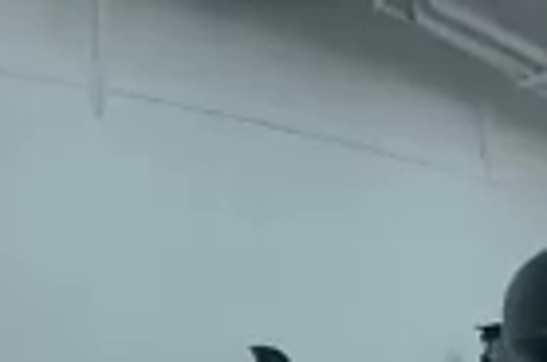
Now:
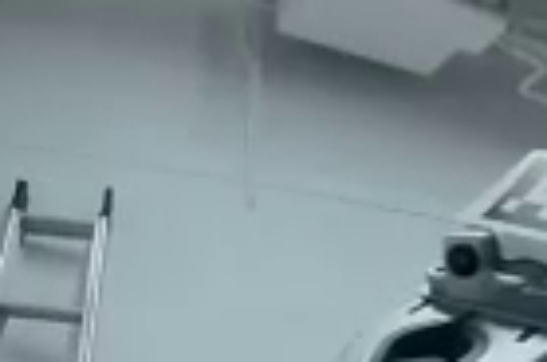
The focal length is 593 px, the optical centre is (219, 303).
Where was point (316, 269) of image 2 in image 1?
[169, 180]
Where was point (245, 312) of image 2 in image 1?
[97, 226]
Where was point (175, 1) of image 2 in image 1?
out of view
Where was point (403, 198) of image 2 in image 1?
[256, 109]
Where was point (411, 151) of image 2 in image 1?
[264, 61]
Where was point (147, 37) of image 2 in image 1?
out of view
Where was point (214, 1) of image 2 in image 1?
out of view
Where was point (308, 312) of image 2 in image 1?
[162, 225]
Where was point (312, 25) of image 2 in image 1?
out of view
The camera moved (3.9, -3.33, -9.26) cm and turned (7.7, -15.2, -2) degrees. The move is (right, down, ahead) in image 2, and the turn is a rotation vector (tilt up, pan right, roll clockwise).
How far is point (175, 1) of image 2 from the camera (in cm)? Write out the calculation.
In image 1: out of view, so can't triangulate
Estimated depth ≈ 280.0 cm
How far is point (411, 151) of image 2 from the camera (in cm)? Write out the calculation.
In image 1: (264, 61)
Lens distortion: too large to triangulate
Estimated depth ≈ 293.0 cm
